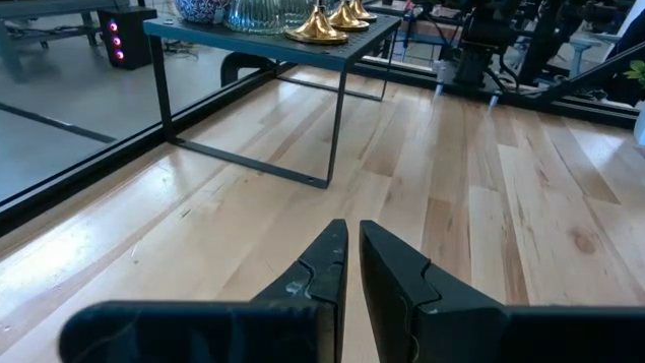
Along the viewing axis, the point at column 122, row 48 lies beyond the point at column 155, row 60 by 257.9 centimetres.
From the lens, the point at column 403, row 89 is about 66.2 centimetres away.
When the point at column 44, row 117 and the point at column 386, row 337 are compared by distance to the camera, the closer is the point at column 386, row 337.
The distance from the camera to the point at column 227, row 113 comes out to 48.8 centimetres.
